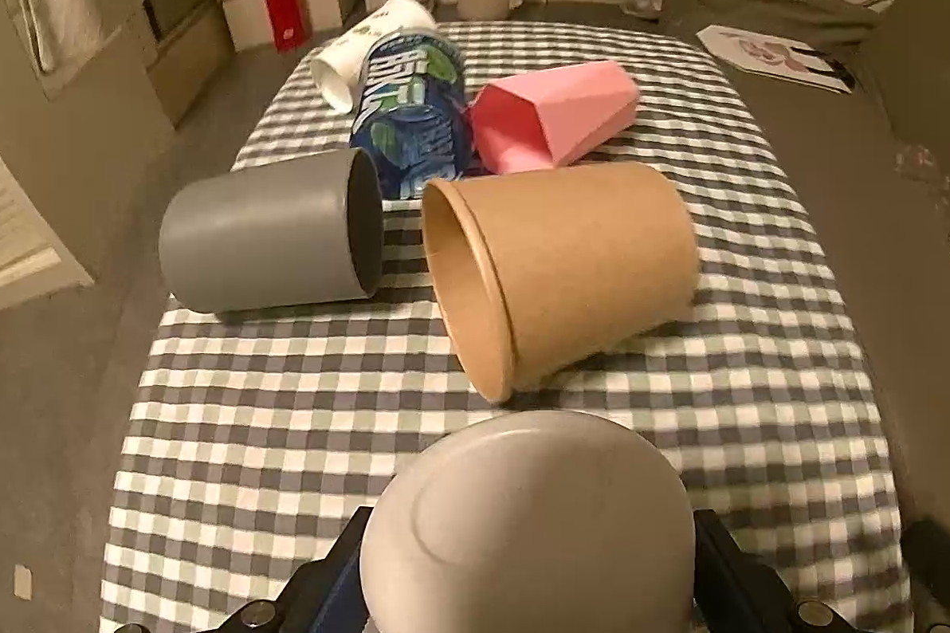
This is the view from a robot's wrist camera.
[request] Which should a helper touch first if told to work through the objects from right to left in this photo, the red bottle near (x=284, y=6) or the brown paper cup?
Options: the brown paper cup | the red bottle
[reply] the brown paper cup
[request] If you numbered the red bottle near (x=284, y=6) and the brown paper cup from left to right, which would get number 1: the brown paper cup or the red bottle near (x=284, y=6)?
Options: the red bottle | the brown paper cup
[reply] the red bottle
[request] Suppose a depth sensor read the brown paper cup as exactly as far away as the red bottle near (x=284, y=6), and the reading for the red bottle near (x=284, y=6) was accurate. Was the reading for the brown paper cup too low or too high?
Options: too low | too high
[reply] too high
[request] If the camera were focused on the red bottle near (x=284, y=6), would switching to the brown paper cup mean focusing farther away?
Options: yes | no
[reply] no
